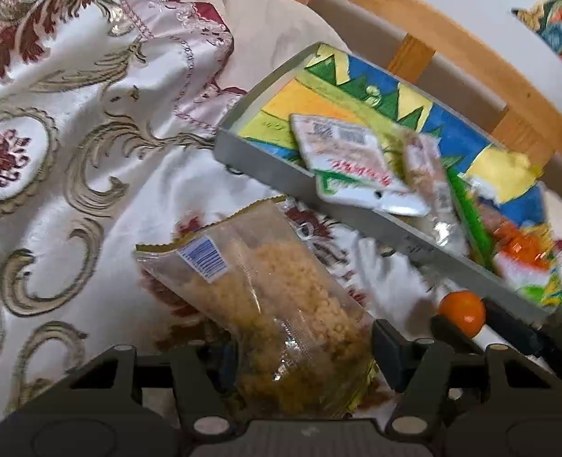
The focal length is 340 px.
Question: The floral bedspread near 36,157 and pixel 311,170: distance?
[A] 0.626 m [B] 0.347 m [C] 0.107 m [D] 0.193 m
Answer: D

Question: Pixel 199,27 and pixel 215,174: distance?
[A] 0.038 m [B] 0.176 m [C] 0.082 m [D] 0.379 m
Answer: B

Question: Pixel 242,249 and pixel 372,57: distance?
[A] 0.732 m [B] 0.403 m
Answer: B

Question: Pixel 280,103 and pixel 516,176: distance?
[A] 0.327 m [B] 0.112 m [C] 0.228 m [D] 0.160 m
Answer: A

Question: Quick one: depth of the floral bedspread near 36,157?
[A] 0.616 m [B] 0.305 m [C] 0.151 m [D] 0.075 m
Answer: C

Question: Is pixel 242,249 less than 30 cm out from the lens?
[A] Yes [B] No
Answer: A

